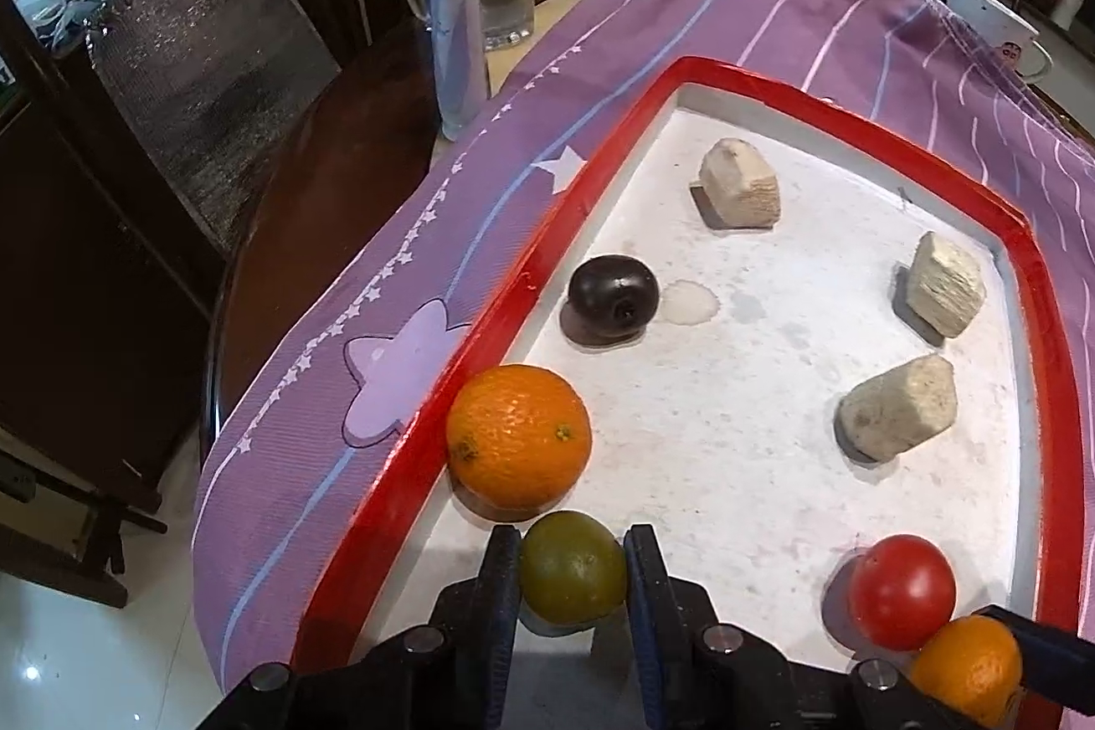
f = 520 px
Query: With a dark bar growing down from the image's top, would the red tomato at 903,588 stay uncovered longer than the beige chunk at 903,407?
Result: yes
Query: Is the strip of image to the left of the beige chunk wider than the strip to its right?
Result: yes
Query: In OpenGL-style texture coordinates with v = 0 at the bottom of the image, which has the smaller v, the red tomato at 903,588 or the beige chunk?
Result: the red tomato
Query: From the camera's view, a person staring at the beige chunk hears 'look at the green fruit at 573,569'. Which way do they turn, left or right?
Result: left
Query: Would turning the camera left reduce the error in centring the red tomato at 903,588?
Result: no
